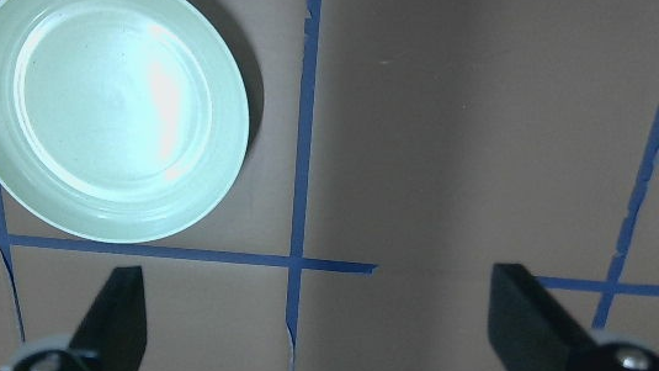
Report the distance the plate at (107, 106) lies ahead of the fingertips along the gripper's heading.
0.258 m
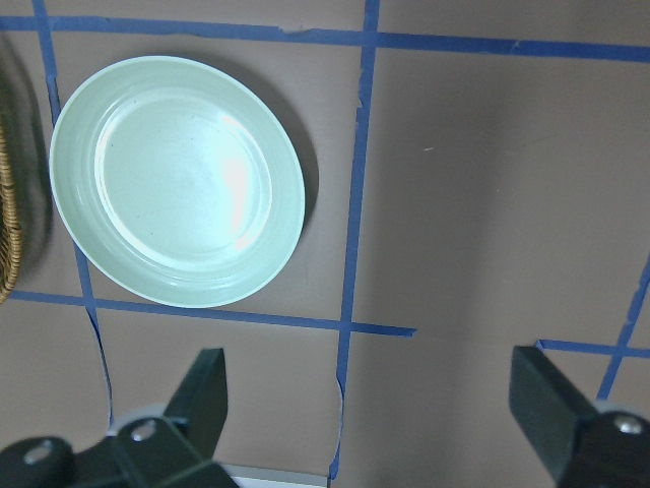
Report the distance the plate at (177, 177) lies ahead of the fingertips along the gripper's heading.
0.229 m
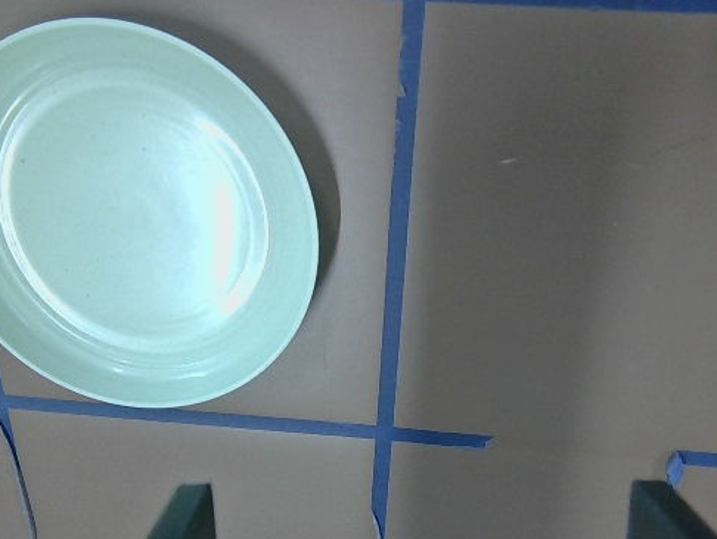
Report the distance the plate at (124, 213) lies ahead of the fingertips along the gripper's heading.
0.212 m
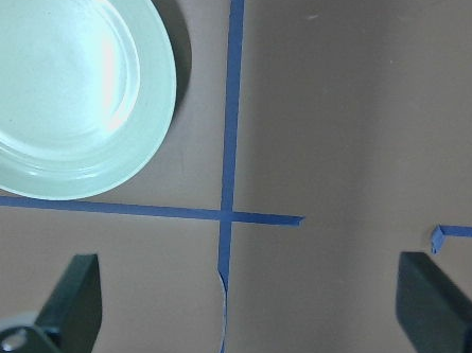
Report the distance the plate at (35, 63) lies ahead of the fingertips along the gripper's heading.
0.211 m
